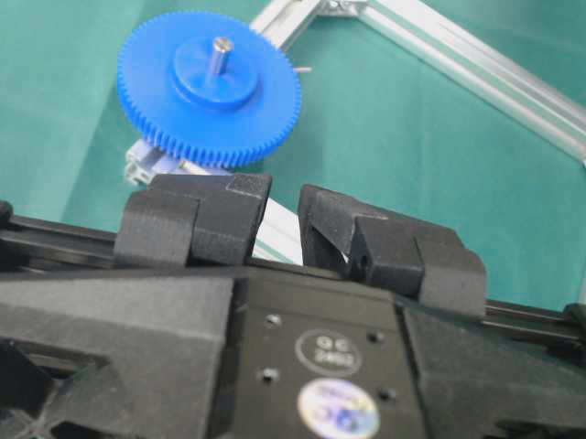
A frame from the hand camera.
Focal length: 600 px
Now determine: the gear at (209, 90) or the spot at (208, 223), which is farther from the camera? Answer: The gear at (209, 90) is further.
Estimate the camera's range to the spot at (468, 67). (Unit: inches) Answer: It's about 19.1 in away.
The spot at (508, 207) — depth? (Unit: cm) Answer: The depth is 44.4 cm.
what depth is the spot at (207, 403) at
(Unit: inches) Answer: I'd estimate 3.1 in.
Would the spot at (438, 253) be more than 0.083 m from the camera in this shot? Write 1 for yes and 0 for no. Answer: 1
